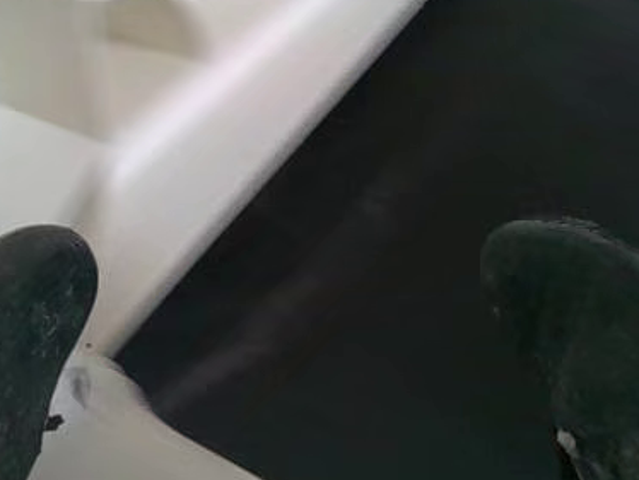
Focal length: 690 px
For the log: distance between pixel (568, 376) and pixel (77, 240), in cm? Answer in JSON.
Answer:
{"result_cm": 6.5}
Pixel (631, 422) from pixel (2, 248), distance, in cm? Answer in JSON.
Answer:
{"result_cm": 7.2}
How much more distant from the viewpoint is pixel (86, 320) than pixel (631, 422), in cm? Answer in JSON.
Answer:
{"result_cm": 2.2}
